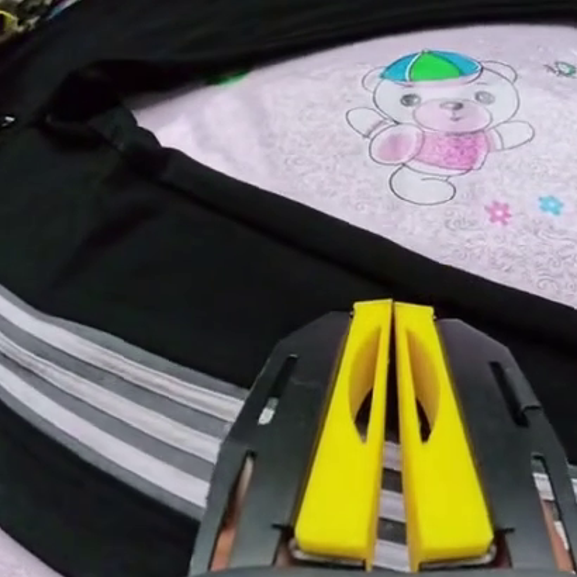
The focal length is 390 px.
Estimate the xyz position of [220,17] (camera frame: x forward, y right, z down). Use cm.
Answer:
(31.2, -7.5, -24.0)

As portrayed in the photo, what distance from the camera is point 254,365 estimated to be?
7.03 inches

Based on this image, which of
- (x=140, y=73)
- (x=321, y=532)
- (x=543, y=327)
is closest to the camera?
(x=321, y=532)

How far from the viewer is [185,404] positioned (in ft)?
0.59

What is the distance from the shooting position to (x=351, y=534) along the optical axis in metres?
0.06

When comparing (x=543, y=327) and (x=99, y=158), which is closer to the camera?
(x=543, y=327)

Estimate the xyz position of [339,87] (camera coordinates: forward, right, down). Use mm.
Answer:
(241, 28, -132)

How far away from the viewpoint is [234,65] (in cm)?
28.0

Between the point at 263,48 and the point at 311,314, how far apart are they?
21.7cm

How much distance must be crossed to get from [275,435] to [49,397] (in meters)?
0.19

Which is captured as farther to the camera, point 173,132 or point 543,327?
point 173,132

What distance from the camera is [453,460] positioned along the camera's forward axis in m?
0.06

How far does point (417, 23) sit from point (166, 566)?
14.60 inches

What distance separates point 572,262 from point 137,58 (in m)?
0.33

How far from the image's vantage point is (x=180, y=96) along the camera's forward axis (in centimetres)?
28.5

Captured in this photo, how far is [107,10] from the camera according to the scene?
395 mm

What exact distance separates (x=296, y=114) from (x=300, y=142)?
0.088ft

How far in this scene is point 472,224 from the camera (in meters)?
0.18

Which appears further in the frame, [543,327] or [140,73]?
[140,73]

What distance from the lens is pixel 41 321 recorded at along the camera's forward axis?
226 millimetres

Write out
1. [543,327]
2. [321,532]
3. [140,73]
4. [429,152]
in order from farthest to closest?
1. [140,73]
2. [429,152]
3. [543,327]
4. [321,532]

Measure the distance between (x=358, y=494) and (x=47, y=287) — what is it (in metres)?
0.24

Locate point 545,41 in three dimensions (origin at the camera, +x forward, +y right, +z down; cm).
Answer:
(21.7, 17.8, -19.1)
